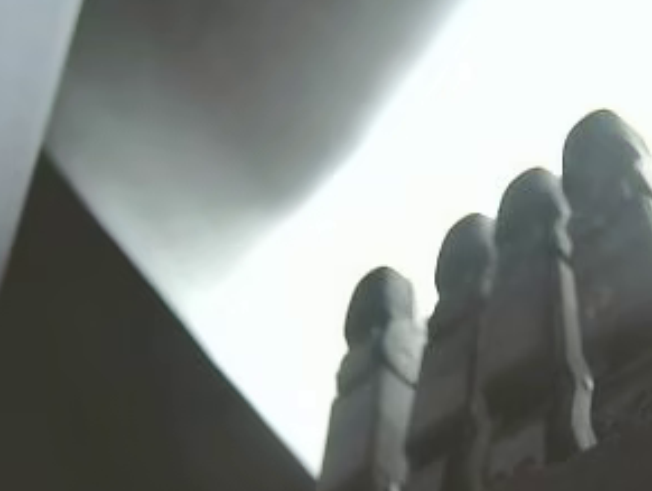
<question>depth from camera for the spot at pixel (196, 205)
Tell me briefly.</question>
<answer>Approximately 589 mm.</answer>
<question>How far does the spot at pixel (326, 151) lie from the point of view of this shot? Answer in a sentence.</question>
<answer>I'd say 520 mm.</answer>
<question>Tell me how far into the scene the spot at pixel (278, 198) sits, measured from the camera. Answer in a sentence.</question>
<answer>I'd say 556 mm.</answer>
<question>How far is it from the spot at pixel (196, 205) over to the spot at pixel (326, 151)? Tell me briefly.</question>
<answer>About 126 mm.</answer>
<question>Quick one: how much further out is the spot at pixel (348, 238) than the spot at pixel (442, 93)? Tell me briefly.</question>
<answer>Close to 83 mm.</answer>
